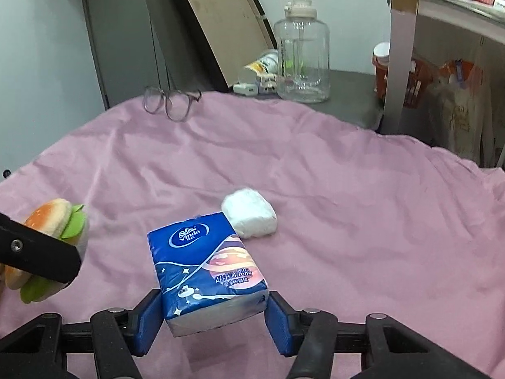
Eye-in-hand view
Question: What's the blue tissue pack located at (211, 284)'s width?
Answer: 4.4 centimeters

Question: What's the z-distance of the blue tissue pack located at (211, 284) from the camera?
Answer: 13.3 centimeters

